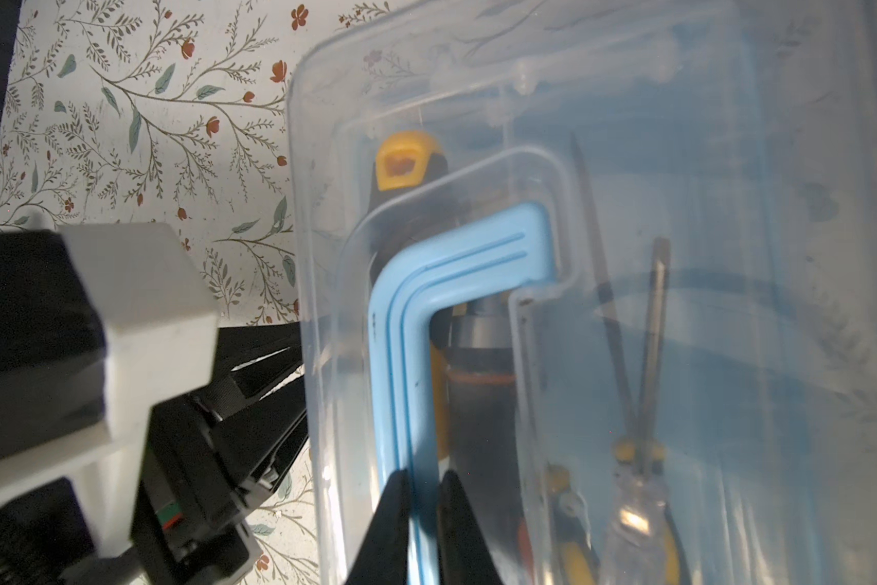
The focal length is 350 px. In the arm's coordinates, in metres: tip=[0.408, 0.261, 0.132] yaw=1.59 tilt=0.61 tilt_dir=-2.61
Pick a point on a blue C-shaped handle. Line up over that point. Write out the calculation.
Blue C-shaped handle: at (489, 256)
Spot straight below the gripper: (421, 491)
Error right in the picture ≈ 0.019 m
Error up in the picture ≈ 0.060 m
Picture right, in the arm's axes = (cos(yaw), sin(yaw)) = (cos(1.59), sin(1.59)) = (-0.019, 1.000)
Picture up, in the arm's axes = (-sin(yaw), cos(yaw)) = (-1.000, -0.019)
Move = error right × picture right + error up × picture up = 0.019 × (-0.019, 1.000) + 0.060 × (-1.000, -0.019) = (-0.060, 0.018) m
New position = tip + move = (0.408, 0.261) + (-0.060, 0.018) = (0.348, 0.279) m
Length of the move = √((-0.060)² + 0.018²) = 0.063 m
Lined up already (within 0.02 m)? 0.063 ≥ 0.02, so no
